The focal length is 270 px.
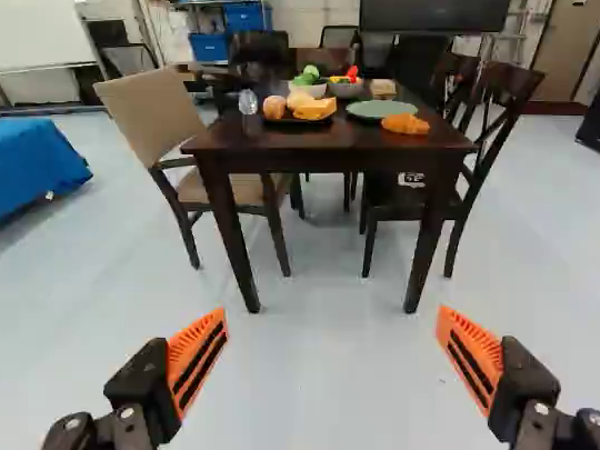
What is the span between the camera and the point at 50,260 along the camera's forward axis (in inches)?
62.34

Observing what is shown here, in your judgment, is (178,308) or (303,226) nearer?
(178,308)

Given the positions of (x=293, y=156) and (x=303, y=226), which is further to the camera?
(x=303, y=226)

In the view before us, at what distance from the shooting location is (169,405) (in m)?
0.118

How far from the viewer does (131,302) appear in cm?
126.0

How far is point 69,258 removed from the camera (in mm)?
1583

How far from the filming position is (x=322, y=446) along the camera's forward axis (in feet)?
2.382

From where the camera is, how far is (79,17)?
157.40 inches

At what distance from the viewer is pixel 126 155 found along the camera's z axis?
9.495 ft

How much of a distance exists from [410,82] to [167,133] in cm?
340.7

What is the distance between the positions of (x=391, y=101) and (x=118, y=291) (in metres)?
1.470

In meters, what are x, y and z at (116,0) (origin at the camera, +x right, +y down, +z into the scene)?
(-2.555, -3.133, 4.217)

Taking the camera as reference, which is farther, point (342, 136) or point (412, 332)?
point (412, 332)

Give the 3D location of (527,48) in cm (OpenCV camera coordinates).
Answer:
(343.6, -269.3, 381.2)

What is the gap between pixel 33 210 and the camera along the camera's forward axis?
2.100 meters

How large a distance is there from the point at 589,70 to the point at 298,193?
544.4 centimetres

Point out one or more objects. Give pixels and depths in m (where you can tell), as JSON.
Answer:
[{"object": "dark plate", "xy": [288, 123], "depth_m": 0.896}, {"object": "beige chair", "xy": [155, 117], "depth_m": 1.111}, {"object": "dark table", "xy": [333, 135], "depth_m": 0.786}, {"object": "empty green plate", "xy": [382, 109]}]

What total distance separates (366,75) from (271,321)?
386.8 centimetres
